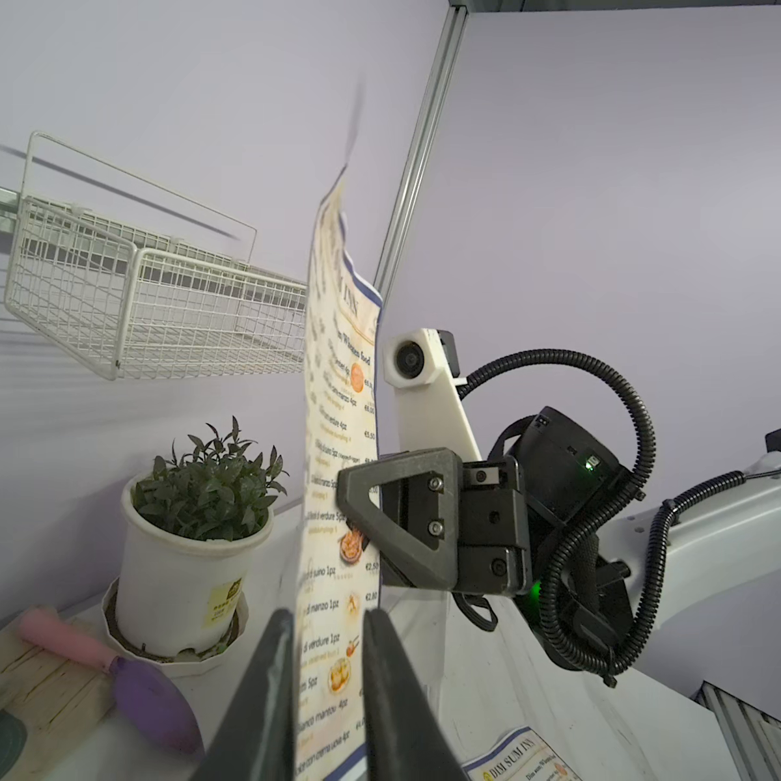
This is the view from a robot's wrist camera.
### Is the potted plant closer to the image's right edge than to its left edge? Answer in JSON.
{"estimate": "no"}

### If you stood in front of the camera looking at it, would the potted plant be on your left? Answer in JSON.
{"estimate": "no"}

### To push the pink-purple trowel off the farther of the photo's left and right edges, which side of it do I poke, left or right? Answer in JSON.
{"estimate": "left"}

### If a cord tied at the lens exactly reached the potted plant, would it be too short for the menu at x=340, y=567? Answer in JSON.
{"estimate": "no"}

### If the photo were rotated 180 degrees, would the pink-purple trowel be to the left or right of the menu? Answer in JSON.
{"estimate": "right"}

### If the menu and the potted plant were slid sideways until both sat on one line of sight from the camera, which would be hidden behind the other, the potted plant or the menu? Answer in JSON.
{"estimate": "the potted plant"}

